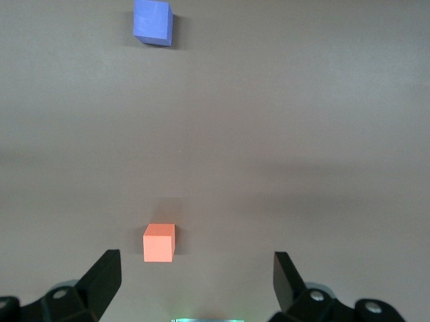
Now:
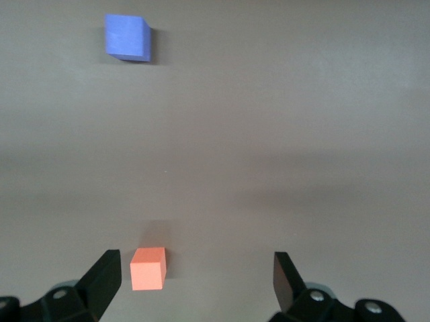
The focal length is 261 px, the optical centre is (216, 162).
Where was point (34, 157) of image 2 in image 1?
[58, 132]
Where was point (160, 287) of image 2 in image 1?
[169, 260]
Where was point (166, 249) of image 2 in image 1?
[176, 225]
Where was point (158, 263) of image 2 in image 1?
[169, 237]
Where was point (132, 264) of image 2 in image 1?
[144, 237]
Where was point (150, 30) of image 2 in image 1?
[173, 16]
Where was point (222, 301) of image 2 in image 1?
[226, 278]
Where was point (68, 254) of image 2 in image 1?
[83, 226]
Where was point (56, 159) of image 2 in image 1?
[78, 134]
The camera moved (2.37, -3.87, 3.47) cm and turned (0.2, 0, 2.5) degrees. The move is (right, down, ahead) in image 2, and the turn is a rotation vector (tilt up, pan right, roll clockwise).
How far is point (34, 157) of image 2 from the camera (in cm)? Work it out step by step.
Same point in image 1: (58, 132)
Lens distortion: small
Corrected for the turn = (58, 132) rotated by (-0.2, 0, -2.5) degrees = (57, 140)
Parallax in x = 57 - 34 = 23 px
Pixels from centre = 57 - 216 = -159 px
Depth = (focal length * move right - pixels from centre * move ahead) / parallax = (261 * 2.37 - (-159) * 3.47) / 23 = (618.57 - (-551.73)) / 23 = 1170.3 / 23 = 50.9 cm
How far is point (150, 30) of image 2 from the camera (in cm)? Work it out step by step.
Same point in image 1: (173, 16)
Lens distortion: small
Corrected for the turn = (173, 16) rotated by (-0.2, 0, -2.5) degrees = (167, 19)
Parallax in x = 167 - 150 = 17 px
Pixels from centre = 167 - 216 = -49 px
Depth = (focal length * move right - pixels from centre * move ahead) / parallax = (261 * 2.37 - (-49) * 3.47) / 17 = (618.57 - (-170.03)) / 17 = 788.6 / 17 = 46.4 cm
